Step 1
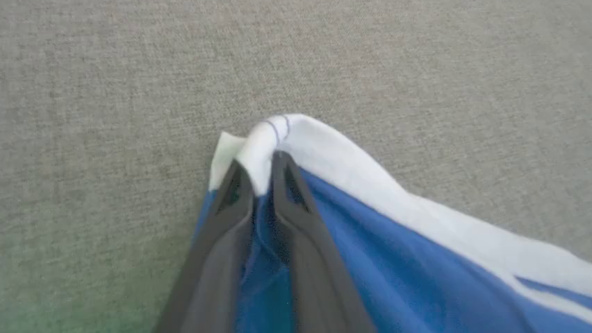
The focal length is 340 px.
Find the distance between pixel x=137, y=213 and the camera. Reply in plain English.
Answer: Around 0.097 m.
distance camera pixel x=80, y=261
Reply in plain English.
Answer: Maybe 0.087 m.
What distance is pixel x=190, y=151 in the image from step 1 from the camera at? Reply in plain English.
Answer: The depth is 0.110 m.
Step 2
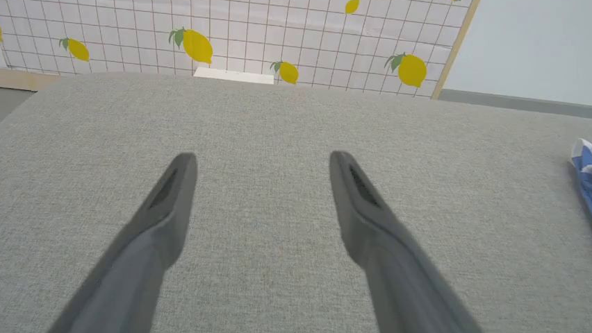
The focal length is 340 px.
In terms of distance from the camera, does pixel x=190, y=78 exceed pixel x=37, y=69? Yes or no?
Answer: no
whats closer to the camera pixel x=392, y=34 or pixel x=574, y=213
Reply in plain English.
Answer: Pixel x=574, y=213 sits closer.
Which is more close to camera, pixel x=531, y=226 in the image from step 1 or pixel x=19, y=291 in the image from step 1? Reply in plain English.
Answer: That would be pixel x=19, y=291 in the image from step 1.
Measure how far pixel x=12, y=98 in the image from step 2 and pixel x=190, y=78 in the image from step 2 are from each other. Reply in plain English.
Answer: roughly 0.877 m
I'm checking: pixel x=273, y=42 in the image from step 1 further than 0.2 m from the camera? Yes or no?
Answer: no
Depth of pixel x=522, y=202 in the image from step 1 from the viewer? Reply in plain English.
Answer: Maybe 0.150 m.
